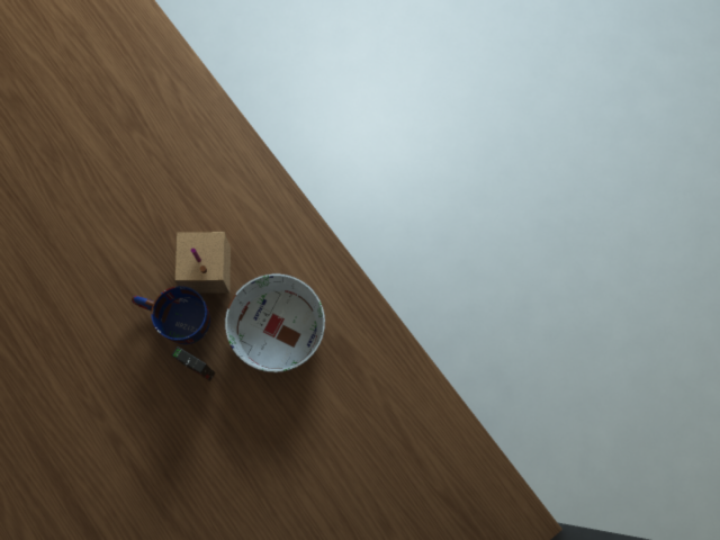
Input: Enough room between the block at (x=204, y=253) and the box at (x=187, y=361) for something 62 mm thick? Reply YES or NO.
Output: YES
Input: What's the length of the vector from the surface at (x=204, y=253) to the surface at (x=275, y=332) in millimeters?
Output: 150
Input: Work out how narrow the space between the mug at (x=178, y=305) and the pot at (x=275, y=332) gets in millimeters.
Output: 27
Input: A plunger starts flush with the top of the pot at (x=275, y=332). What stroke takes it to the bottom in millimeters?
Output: 57
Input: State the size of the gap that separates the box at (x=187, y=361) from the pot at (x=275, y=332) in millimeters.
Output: 38
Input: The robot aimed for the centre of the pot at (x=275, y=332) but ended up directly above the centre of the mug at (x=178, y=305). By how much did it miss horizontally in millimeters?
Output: 129
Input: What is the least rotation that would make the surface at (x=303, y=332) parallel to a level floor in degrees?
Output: 0
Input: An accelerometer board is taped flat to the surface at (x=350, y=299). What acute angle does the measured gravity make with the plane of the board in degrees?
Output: 90
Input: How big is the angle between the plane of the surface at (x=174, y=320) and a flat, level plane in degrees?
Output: 0
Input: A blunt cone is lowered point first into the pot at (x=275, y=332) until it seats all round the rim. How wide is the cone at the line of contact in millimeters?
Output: 128
